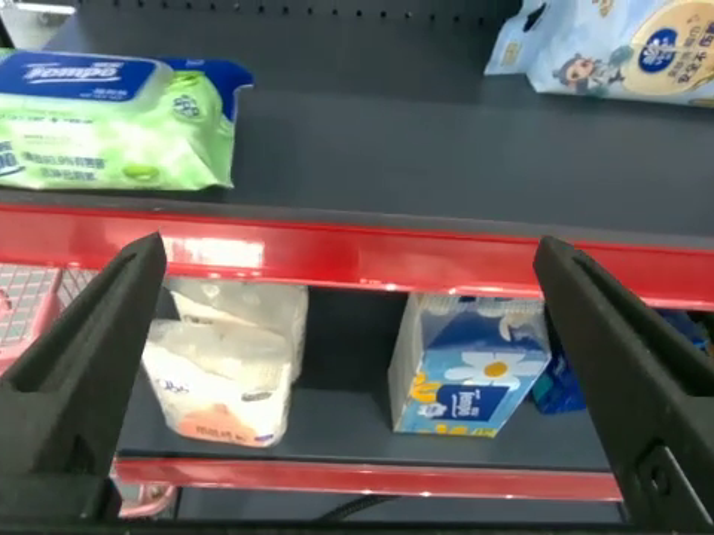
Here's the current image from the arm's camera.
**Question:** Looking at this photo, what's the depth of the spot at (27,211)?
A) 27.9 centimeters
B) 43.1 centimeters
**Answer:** A)

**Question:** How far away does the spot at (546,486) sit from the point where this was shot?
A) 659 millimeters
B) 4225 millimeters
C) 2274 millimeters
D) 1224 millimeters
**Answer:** A)

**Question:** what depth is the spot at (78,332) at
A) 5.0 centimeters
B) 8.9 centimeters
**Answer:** B)

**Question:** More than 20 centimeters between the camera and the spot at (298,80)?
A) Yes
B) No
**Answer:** A)

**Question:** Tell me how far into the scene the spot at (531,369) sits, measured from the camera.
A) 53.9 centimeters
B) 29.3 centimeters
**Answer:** A)

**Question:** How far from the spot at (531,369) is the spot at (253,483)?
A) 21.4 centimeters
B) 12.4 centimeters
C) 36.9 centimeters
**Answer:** C)

